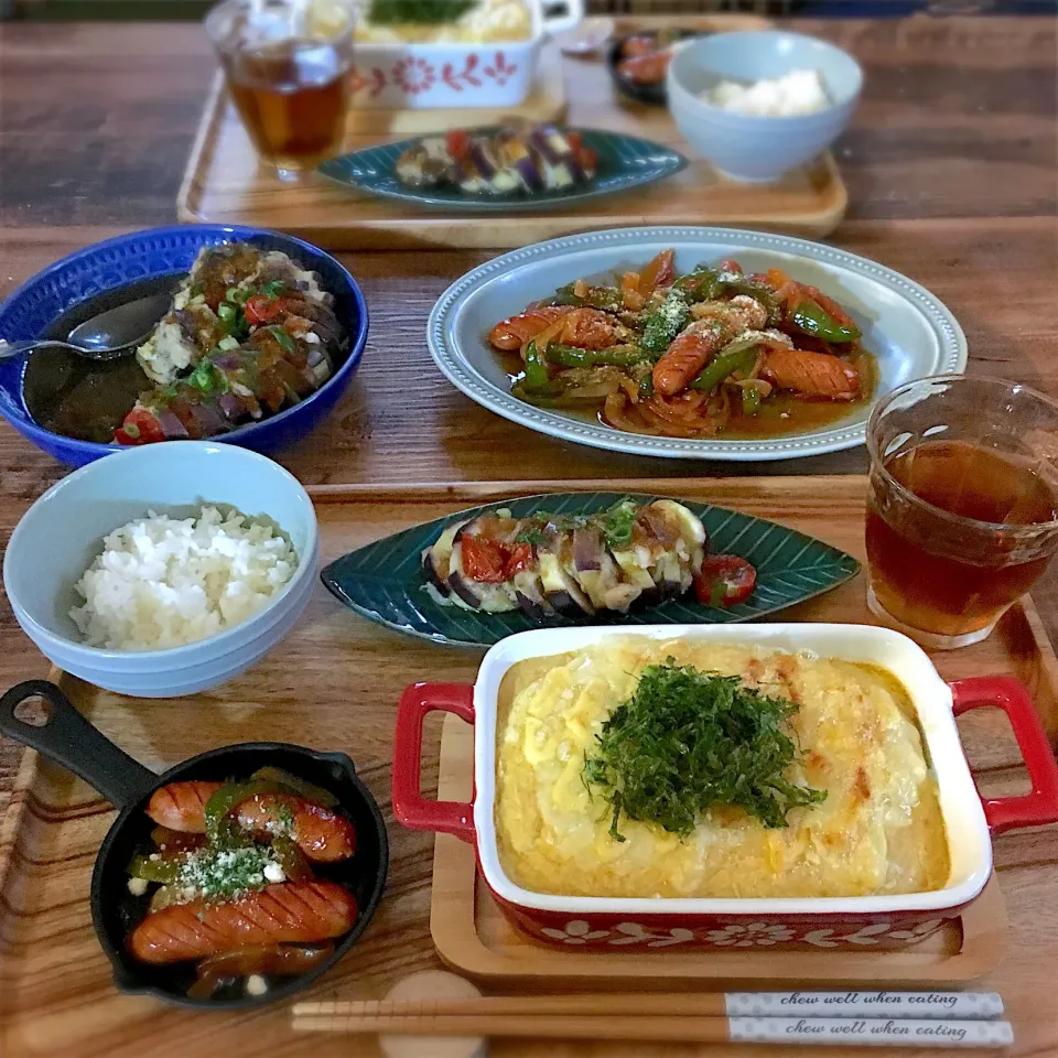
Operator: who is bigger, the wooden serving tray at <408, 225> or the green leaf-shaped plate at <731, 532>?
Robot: the wooden serving tray
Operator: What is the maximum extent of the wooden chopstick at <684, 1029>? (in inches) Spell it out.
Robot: nine inches
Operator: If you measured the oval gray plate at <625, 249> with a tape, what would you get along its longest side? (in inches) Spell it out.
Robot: ten inches
